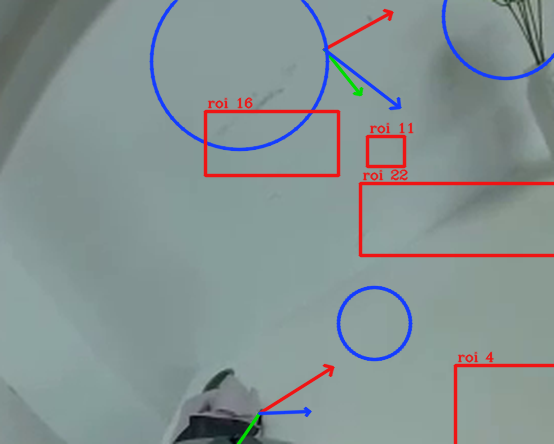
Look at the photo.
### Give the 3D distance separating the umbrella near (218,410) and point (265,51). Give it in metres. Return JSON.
{"answer_m": 0.425}

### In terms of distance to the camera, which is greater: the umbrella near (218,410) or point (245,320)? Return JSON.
{"answer": "point (245,320)"}

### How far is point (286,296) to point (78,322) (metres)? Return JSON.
{"answer_m": 0.437}

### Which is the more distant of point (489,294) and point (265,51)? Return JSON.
{"answer": "point (265,51)"}

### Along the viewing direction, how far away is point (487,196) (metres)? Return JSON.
{"answer_m": 0.398}

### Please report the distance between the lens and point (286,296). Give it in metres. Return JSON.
{"answer_m": 0.465}

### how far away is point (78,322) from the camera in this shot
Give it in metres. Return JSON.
{"answer_m": 0.528}

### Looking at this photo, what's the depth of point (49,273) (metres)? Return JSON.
{"answer_m": 0.509}

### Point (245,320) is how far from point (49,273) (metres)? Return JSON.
{"answer_m": 0.410}

